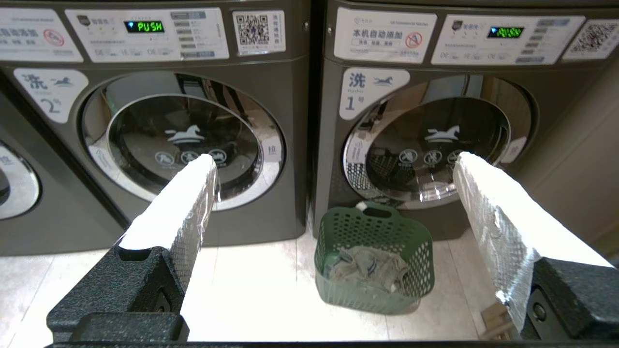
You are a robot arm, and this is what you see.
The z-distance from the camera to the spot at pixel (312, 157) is 41.9 in.
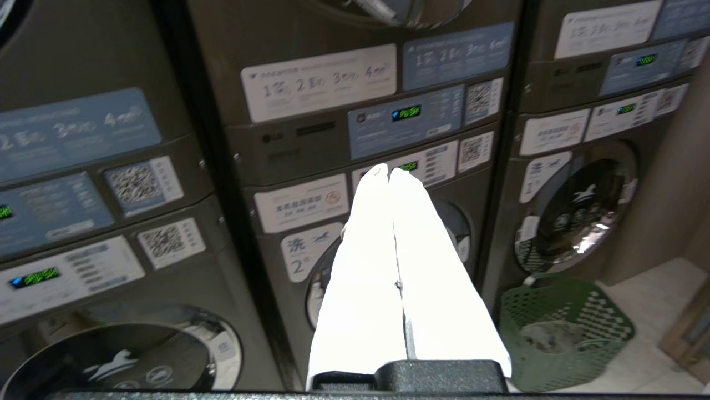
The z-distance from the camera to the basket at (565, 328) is 56.7 in.
